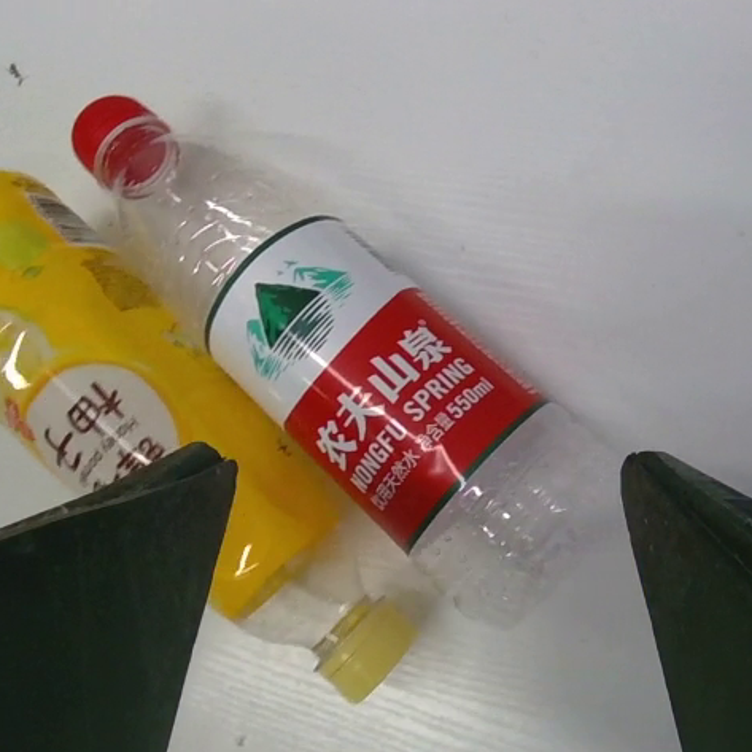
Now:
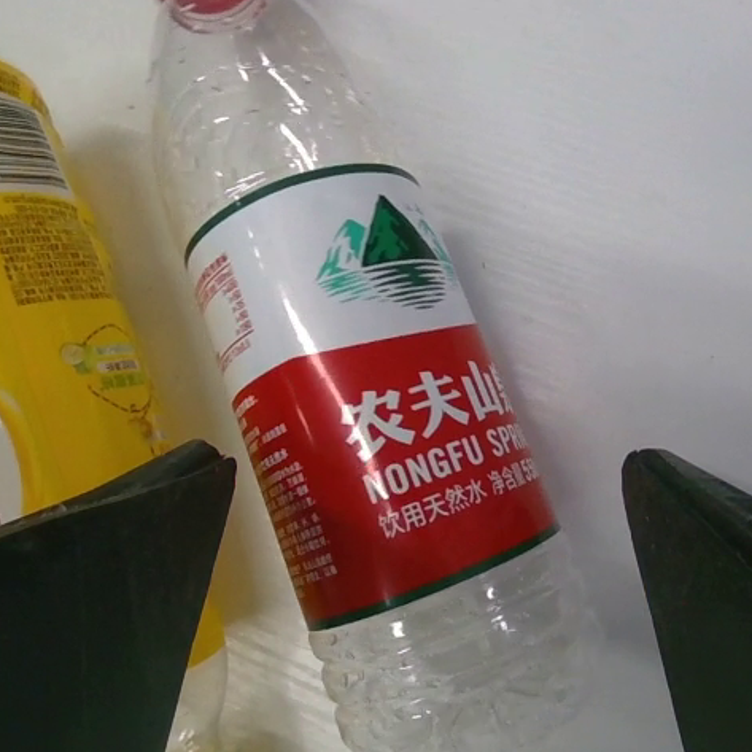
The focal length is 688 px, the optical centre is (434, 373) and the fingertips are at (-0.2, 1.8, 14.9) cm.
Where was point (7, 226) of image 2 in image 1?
[93, 265]
